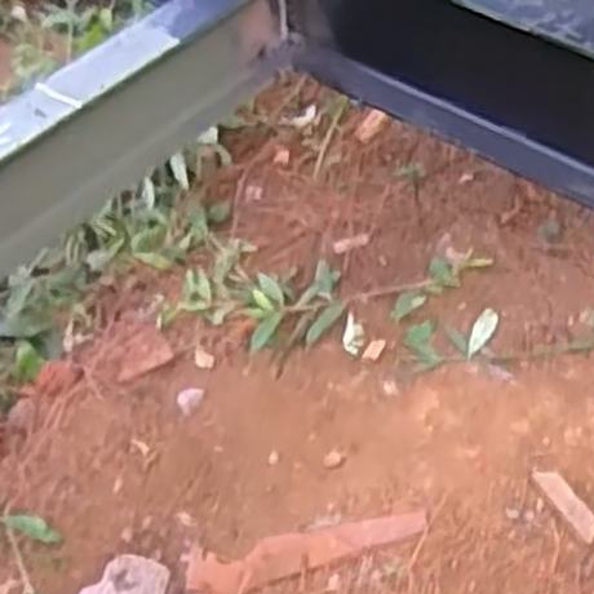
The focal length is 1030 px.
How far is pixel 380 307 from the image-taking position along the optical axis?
3.283 feet

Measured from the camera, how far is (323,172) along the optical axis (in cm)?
118.7

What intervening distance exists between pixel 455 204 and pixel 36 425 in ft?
1.522

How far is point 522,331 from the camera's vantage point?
0.932m

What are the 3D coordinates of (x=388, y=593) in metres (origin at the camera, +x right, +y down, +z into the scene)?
(0.072, 0.230, 0.805)

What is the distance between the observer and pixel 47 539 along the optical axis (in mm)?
929

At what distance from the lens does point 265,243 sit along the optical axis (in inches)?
44.19

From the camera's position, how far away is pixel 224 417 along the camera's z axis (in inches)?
39.02

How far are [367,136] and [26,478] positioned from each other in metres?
0.541

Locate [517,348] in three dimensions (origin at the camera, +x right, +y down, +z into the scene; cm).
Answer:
(20.1, 4.7, 92.1)

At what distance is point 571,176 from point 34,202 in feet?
1.424

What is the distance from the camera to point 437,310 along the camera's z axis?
0.973 meters

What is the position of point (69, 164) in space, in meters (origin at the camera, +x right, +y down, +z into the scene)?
(-0.178, -0.107, 0.858)

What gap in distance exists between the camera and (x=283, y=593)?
84.1cm

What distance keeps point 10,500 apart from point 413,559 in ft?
1.252

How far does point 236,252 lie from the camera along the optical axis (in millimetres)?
1125
